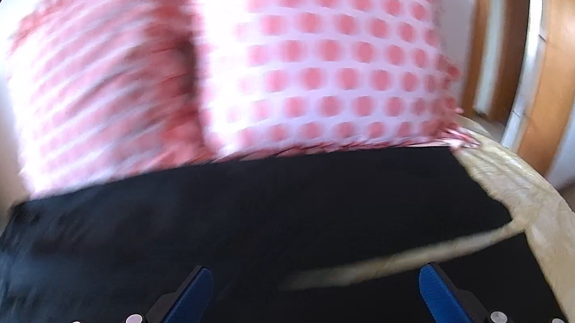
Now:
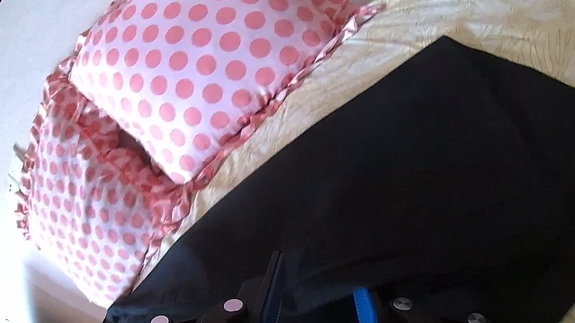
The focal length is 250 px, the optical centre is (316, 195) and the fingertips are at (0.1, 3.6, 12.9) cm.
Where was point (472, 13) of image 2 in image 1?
[538, 216]
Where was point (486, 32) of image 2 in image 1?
[540, 241]
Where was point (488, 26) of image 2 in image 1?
[544, 238]
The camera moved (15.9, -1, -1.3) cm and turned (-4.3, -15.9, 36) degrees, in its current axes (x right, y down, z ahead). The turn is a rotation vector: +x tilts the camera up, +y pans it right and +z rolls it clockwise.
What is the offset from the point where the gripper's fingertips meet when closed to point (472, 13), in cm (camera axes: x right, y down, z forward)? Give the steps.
Same point in image 1: (538, 216)
Lens distortion: too large to triangulate
Estimated depth: about 15.9 cm
Right of the camera: about 15.4 cm
Down from the camera: about -17.9 cm
From the fingertips = (right, down, depth) - fingertips = (15.4, -17.9, 15.9) - (0.1, 3.6, 12.9) = (15.3, -21.5, 3.0) cm
Between the fingers? no
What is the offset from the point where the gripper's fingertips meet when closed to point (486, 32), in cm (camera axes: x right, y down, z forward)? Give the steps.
Same point in image 1: (540, 241)
Lens distortion: too large to triangulate
Estimated depth: about 13.8 cm
Right of the camera: about 14.2 cm
Down from the camera: about -13.6 cm
From the fingertips = (right, down, depth) - fingertips = (14.2, -13.6, 13.8) - (0.1, 3.6, 12.9) = (14.1, -17.2, 0.9) cm
Between the fingers? no
